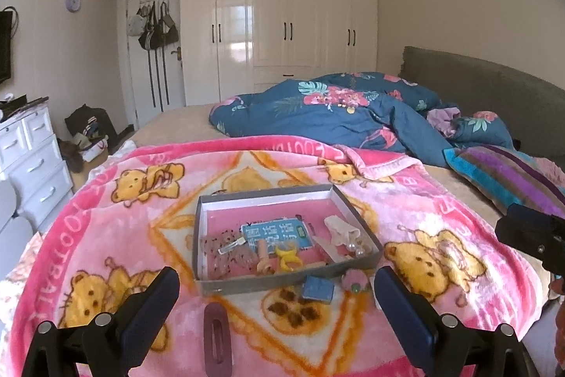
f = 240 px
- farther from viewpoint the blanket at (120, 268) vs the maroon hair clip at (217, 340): The blanket
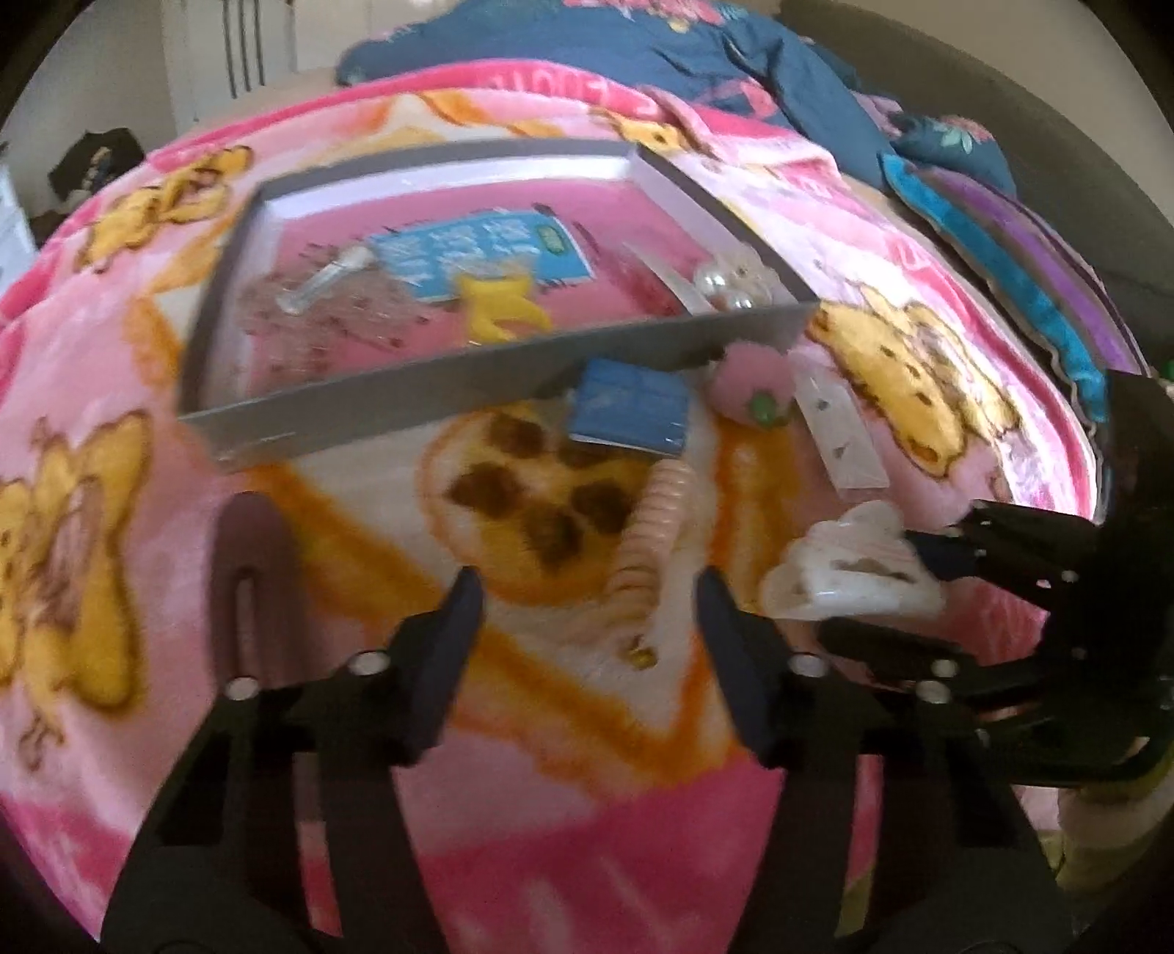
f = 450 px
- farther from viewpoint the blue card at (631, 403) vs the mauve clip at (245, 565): The blue card
